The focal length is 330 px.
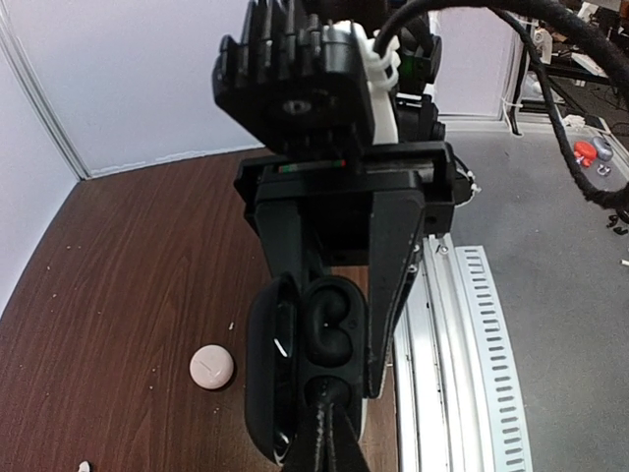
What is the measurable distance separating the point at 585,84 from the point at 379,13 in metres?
1.078

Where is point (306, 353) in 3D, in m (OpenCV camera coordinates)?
(-0.006, 0.037, 0.110)

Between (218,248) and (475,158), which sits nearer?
(218,248)

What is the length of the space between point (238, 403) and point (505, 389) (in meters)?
0.275

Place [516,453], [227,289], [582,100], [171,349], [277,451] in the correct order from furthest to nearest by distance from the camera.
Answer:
1. [582,100]
2. [227,289]
3. [171,349]
4. [516,453]
5. [277,451]

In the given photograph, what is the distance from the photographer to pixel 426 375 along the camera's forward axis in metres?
0.307

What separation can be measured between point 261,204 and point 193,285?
324 millimetres

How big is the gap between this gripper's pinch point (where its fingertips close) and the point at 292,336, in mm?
29

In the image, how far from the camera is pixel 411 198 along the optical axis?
12.1cm

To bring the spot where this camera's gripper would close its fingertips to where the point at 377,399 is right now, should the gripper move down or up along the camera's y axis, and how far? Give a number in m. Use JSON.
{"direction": "down", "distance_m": 0.096}

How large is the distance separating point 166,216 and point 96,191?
27.5cm

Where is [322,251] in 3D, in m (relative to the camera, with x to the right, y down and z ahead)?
(0.000, 0.002, 0.161)

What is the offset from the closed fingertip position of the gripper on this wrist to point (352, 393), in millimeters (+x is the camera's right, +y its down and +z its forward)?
(9, -4, 10)

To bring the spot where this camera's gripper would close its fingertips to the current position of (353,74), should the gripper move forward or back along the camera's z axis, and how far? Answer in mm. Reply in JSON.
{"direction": "back", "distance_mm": 30}

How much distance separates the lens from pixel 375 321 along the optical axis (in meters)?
0.117

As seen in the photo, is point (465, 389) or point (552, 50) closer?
point (465, 389)

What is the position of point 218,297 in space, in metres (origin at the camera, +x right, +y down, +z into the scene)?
(-0.131, 0.064, 0.399)

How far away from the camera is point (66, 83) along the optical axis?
521mm

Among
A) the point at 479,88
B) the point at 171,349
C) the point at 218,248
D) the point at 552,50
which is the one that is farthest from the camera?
the point at 552,50

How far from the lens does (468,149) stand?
522 millimetres

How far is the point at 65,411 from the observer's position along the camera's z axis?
30.8 cm

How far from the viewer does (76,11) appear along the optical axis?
406mm

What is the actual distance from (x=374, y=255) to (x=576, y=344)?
1.101ft

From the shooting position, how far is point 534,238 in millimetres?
388

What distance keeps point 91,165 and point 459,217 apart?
851mm

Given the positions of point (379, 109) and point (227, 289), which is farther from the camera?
point (227, 289)

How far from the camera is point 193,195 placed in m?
0.539
